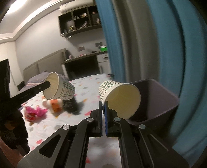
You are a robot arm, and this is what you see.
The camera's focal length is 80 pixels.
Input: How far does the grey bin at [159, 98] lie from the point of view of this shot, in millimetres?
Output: Estimated at 321 mm.
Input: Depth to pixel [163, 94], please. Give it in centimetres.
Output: Close to 28.5 cm.
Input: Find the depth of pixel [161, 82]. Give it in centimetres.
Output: It's about 30.7 cm away.
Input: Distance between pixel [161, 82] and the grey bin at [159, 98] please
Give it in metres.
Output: Roughly 0.082 m.
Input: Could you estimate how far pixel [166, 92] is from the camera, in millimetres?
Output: It's 267 mm away.
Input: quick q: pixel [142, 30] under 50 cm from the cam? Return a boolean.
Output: true
